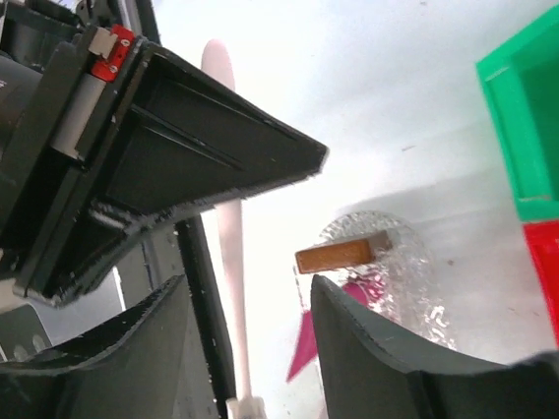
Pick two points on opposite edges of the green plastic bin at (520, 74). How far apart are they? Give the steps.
Real size: about 12.3 cm
Opposite edges: (520, 31), (520, 217)
Apparent size = 217 - 31 = 186 px
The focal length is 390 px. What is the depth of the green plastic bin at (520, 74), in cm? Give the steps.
Depth = focal length * real size / apparent size = 390 * 12.3 / 186 = 25.8 cm
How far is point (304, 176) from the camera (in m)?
0.166
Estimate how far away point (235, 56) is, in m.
0.407
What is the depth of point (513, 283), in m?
0.303
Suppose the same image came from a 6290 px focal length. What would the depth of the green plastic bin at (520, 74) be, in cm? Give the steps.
Depth = focal length * real size / apparent size = 6290 * 12.3 / 186 = 416.0 cm
